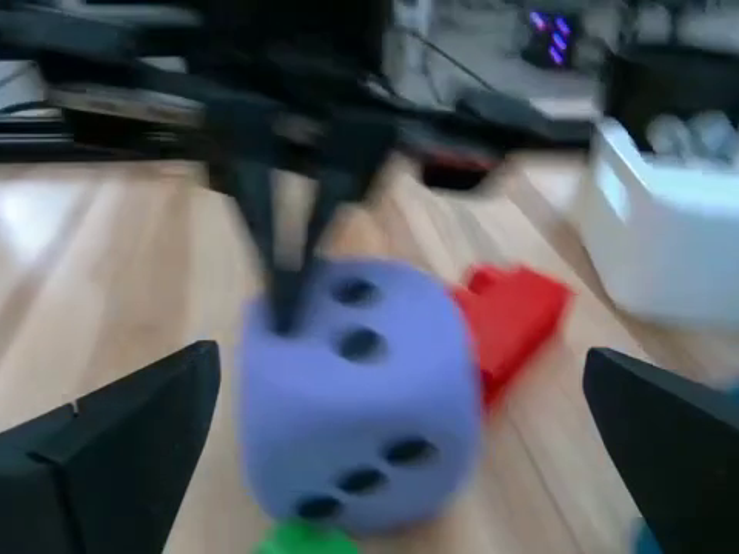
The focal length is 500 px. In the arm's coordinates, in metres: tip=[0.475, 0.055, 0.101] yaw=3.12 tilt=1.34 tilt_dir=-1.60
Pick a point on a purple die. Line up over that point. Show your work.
Purple die: pixel (362, 420)
Going straight down, the gripper lands: below the image
Offset right in the image ≈ -0.008 m
Offset up in the image ≈ 0.019 m
Image right, in the arm's axes = (cos(yaw), sin(yaw)) = (cos(3.12), sin(3.12)) = (-1.000, 0.022)
Image up, in the arm's axes = (-sin(yaw), cos(yaw)) = (-0.022, -1.000)
Move = offset right × image right + offset up × image up = -0.008 × (-1.000, 0.022) + 0.019 × (-0.022, -1.000) = (0.008, -0.019) m
Target = tip + move = (0.475, 0.055) + (0.008, -0.019) = (0.483, 0.036) m
Length of the move = √(0.008² + (-0.019)²) = 0.021 m
Lined up before the move (within 0.02 m)? 0.021 ≥ 0.02, so no
